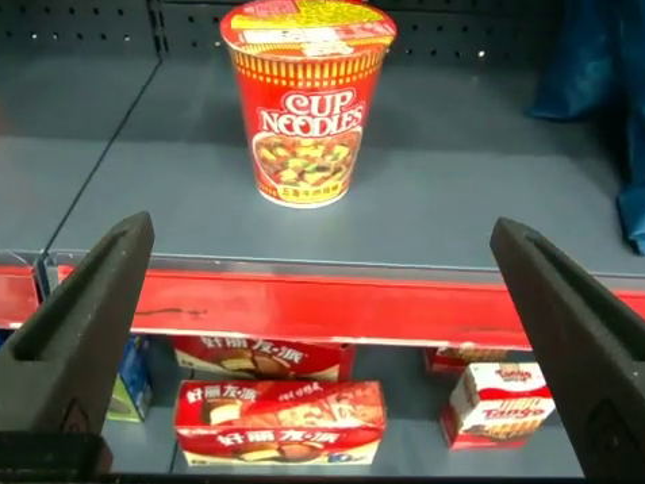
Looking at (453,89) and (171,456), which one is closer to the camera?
(453,89)

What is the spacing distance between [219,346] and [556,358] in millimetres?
530

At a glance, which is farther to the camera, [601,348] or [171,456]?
[171,456]

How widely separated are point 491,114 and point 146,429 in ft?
1.76

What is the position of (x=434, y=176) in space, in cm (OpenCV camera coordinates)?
(7.9, -4.7, 32.0)

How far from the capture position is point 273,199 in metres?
0.29

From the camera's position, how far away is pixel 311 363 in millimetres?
572

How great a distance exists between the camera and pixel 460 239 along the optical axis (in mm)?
274

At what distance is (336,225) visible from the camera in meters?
0.28

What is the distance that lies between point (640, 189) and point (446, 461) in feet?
1.34

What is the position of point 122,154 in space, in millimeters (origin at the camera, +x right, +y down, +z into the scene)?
(-150, -66, 322)

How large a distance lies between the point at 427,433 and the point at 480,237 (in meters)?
0.40

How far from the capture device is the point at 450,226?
282mm

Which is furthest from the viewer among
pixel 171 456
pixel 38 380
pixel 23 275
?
pixel 171 456

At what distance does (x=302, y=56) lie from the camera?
207mm

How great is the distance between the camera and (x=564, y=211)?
300 mm

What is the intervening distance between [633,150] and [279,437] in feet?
1.38

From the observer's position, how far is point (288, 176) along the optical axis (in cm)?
26.7

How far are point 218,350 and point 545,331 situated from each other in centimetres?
53.5

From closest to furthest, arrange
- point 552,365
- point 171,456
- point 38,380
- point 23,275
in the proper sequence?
point 38,380 < point 552,365 < point 23,275 < point 171,456

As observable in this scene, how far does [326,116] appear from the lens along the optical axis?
9.27 inches

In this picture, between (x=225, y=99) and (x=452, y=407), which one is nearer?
(x=225, y=99)

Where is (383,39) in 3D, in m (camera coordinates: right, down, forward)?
(0.030, -0.102, 0.224)
